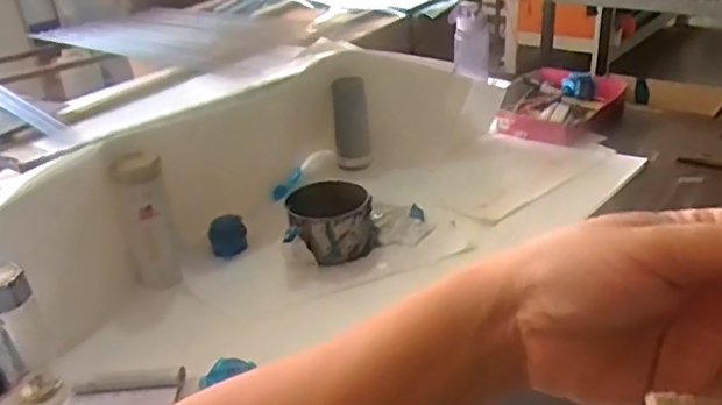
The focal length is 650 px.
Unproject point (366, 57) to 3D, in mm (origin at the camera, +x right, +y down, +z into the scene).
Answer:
(11, -294, 1318)

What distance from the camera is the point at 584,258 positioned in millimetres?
243

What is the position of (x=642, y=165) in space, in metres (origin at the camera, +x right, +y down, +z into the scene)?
(0.536, -0.070, 1.239)

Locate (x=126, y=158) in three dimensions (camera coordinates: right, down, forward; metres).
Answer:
(-0.363, -0.068, 1.006)

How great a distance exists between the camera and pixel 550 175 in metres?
1.257

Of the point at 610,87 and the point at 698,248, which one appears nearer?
the point at 698,248

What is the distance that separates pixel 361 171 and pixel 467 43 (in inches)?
15.37

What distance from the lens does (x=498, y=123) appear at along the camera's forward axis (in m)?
1.408

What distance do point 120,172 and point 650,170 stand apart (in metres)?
0.945

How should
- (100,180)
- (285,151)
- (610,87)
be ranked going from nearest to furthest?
(100,180) → (285,151) → (610,87)

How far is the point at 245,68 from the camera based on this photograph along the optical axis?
2.018 metres

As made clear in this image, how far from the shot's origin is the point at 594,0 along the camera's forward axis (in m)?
2.338

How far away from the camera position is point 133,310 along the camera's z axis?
1040 mm

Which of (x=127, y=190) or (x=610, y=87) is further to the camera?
(x=610, y=87)

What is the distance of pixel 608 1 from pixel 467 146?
48.20 inches

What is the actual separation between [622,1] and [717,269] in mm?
2309

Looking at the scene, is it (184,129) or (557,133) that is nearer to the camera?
(184,129)

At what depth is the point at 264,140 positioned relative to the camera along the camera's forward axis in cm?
120.3

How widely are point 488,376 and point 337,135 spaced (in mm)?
1140

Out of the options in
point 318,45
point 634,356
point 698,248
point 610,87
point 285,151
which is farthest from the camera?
point 318,45

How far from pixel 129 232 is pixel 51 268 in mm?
131

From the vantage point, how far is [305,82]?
1256 millimetres

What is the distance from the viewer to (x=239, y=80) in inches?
78.38
